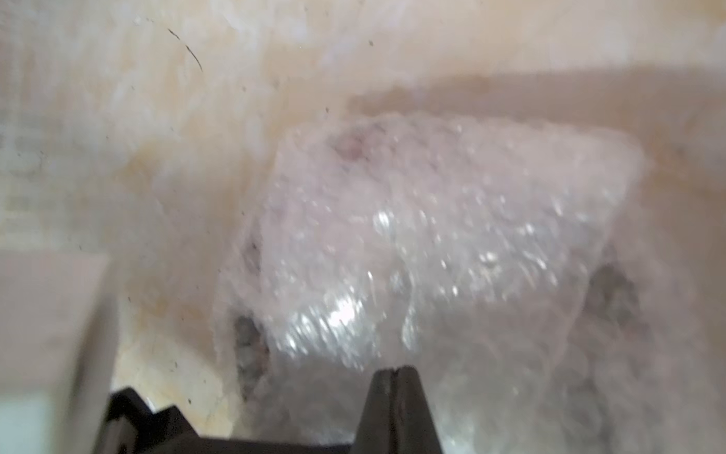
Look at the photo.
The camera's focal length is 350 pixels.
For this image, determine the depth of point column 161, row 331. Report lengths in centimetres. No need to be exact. 24 centimetres
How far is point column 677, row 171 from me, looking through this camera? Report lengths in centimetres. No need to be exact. 10 centimetres
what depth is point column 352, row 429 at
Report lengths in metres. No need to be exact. 0.13 metres
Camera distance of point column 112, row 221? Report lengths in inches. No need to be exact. 11 inches
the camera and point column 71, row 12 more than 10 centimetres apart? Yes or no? yes
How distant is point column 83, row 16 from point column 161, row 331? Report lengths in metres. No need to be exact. 0.26 metres
